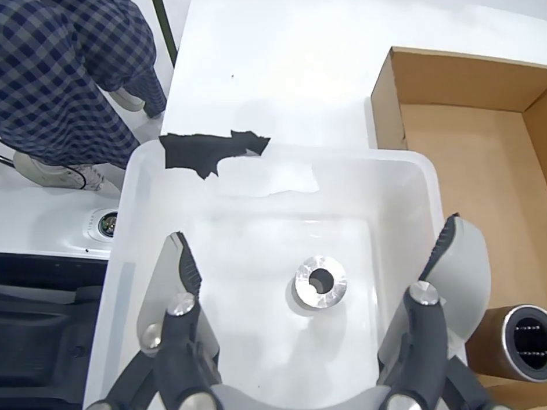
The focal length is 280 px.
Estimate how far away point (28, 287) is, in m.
0.524
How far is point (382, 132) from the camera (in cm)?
28.6
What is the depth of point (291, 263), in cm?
25.2
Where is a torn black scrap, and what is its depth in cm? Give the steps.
Position in the image: (200, 153)
Edge pixels: (166, 157), (262, 153)
Apparent span = sqrt((262 - 166)^2 + (157 - 153)^2) = 96 px
Physical span ≈ 6.3 cm
Distance = focal length * physical span / apparent span = 280 * 6.3 / 96 = 18.4 cm
